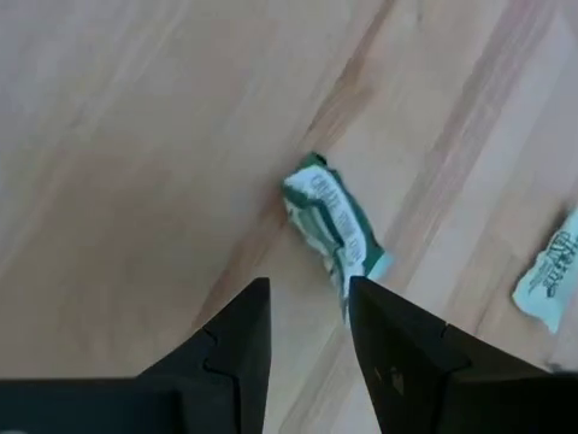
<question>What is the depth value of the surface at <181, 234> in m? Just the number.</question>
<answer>0.103</answer>
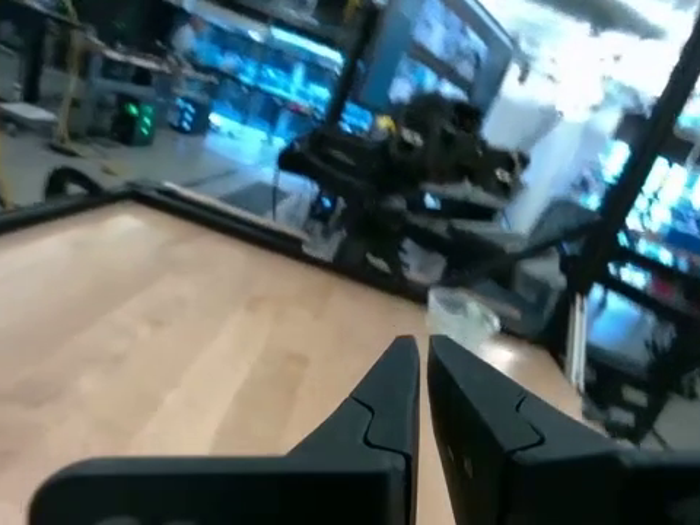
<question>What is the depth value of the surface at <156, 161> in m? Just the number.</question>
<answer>4.727</answer>
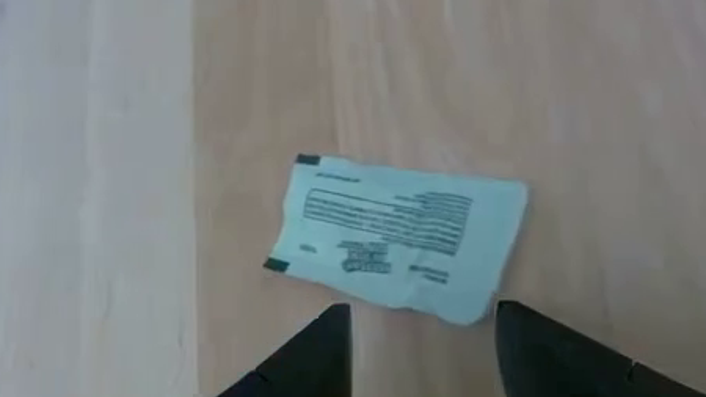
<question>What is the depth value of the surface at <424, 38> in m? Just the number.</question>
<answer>0.136</answer>
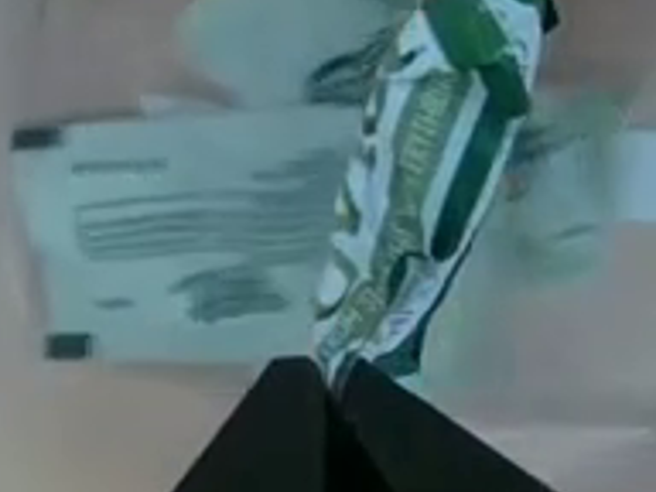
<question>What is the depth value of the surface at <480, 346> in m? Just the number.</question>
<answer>0.159</answer>
